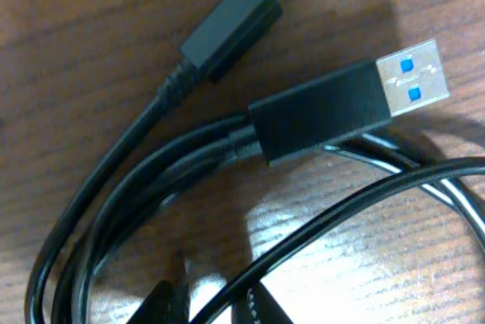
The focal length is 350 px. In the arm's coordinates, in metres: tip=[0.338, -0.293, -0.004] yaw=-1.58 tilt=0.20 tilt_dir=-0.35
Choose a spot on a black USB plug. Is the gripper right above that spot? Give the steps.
Black USB plug: pixel (345, 103)
Where the gripper would land: (207, 301)
Error right in the picture ≈ 0.028 m
Error up in the picture ≈ 0.054 m
Picture right, in the arm's axes = (cos(yaw), sin(yaw)) = (cos(-1.58), sin(-1.58)) = (-0.009, -1.000)
Picture up, in the arm's axes = (-sin(yaw), cos(yaw)) = (1.000, -0.009)
Move = error right × picture right + error up × picture up = 0.028 × (-0.009, -1.000) + 0.054 × (1.000, -0.009) = (0.054, -0.028) m
New position = tip + move = (0.338, -0.293) + (0.054, -0.028) = (0.392, -0.321) m
Length of the move = √(0.054² + (-0.028)²) = 0.061 m
Lined up (within 0.02 m)? 0.061 ≥ 0.02, so no
